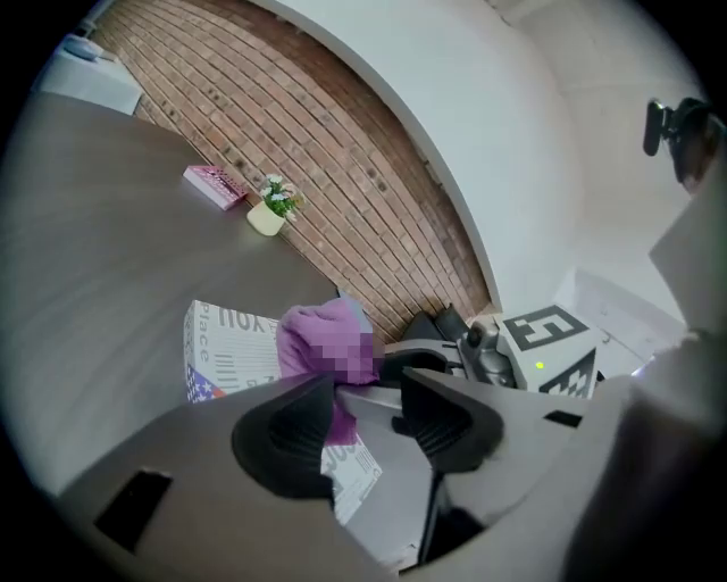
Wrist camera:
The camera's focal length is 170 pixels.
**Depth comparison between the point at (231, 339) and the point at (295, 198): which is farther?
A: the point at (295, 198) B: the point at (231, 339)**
A

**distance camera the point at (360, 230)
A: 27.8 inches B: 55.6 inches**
A

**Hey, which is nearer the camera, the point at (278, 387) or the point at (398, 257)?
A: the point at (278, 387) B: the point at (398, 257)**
A

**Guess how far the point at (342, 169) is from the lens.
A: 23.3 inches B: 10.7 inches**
A

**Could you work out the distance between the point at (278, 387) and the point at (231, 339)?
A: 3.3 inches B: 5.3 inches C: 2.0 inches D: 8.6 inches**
B

